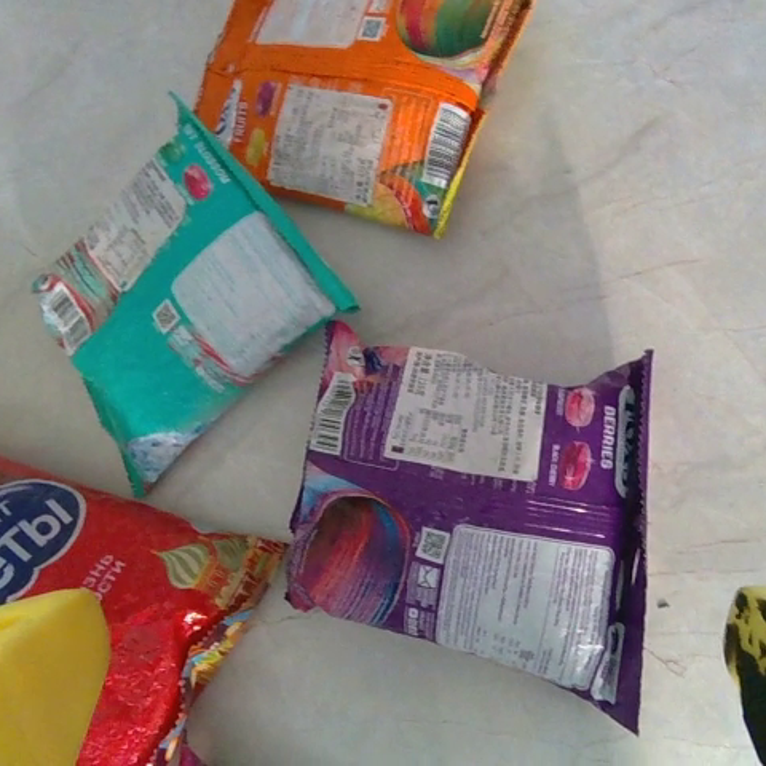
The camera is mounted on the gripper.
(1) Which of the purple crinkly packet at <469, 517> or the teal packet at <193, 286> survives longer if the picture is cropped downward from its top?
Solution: the purple crinkly packet
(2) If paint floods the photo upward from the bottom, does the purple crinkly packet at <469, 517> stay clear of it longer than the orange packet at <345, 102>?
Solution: no
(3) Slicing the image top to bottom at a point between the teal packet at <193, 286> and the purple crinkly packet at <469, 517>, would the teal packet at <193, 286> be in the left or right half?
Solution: left
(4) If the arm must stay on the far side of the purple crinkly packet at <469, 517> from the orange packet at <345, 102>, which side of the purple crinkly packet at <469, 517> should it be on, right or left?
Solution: right
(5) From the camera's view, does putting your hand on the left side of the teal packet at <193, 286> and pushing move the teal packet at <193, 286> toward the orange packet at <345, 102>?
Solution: yes
